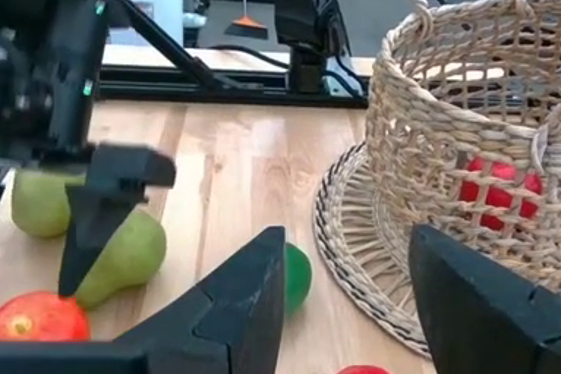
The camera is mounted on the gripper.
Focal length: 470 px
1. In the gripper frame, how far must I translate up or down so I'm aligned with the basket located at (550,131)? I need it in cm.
Down: 3.1 cm
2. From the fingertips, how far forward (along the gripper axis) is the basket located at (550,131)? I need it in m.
0.193 m
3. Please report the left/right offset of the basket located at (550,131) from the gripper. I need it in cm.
Right: 14.9 cm
